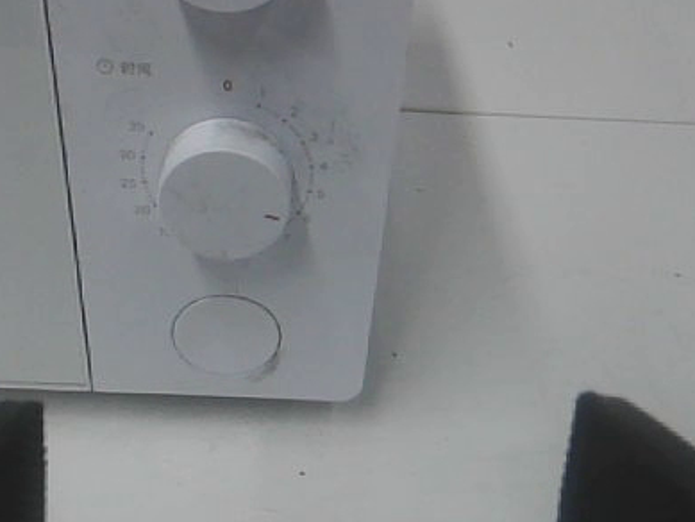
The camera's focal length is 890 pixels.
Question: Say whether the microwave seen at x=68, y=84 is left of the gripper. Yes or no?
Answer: yes

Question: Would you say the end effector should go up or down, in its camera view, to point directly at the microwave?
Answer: Move up in the image.

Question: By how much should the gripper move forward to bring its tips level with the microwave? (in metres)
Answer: Approx. 0.138 m.

